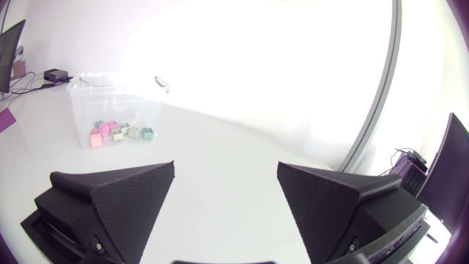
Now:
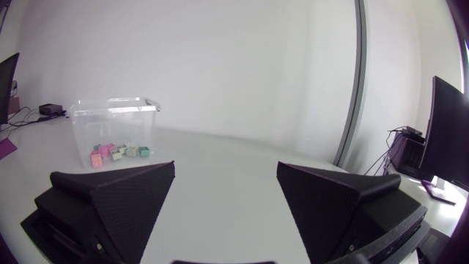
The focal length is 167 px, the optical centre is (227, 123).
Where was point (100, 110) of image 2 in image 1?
[104, 87]
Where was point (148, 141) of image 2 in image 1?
[153, 124]
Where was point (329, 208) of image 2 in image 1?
on the gripper
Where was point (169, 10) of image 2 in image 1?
out of view
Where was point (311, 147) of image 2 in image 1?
[318, 149]
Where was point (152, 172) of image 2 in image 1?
on the gripper
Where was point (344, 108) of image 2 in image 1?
[358, 117]
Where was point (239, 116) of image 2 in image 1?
[252, 105]
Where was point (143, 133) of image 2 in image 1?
[149, 115]
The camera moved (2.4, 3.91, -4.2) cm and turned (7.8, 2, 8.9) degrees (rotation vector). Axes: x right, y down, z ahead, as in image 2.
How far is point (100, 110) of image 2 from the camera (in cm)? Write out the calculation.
Same point in image 1: (104, 87)
Lens distortion: too large to triangulate
Estimated depth ≈ 32.2 cm
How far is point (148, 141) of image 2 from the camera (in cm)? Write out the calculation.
Same point in image 1: (153, 124)
Lens distortion: too large to triangulate
Estimated depth ≈ 46.8 cm
